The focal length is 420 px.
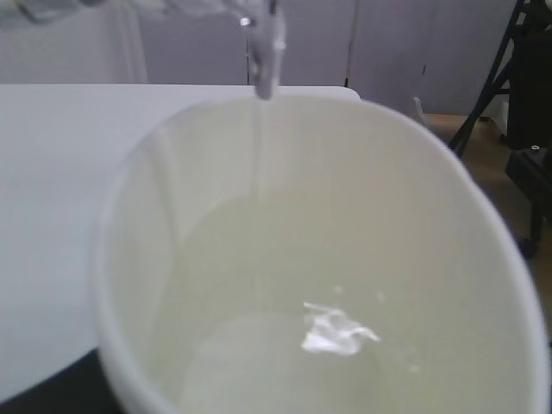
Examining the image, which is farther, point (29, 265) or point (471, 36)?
point (471, 36)

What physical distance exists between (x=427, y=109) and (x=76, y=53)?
4.397 feet

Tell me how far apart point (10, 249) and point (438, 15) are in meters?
1.607

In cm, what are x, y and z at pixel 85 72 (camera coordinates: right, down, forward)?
(-49.5, -31.5, 111.3)

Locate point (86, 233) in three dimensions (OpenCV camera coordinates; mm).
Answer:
(-156, 33, 351)

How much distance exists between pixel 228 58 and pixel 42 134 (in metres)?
1.109

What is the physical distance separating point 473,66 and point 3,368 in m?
1.826

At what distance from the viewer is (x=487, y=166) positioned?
169.1 centimetres

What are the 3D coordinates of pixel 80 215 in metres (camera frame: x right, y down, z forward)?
(-0.170, 0.019, 0.371)

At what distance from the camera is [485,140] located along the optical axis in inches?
72.93

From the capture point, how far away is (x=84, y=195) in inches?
15.49

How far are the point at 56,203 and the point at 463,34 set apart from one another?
1.640 metres

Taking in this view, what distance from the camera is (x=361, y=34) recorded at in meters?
1.532

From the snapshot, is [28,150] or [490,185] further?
[490,185]

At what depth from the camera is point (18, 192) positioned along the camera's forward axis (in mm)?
395

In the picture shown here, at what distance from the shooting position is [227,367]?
0.245 m

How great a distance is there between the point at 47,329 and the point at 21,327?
0.060 feet

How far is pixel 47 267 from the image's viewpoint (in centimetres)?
32.0

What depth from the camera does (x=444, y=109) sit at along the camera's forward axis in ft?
5.908

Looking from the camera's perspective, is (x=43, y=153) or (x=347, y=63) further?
(x=347, y=63)

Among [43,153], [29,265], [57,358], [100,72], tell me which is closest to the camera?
[57,358]

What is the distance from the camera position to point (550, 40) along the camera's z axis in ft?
3.677

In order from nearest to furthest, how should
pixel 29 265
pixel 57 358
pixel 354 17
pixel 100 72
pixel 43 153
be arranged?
1. pixel 57 358
2. pixel 29 265
3. pixel 43 153
4. pixel 100 72
5. pixel 354 17
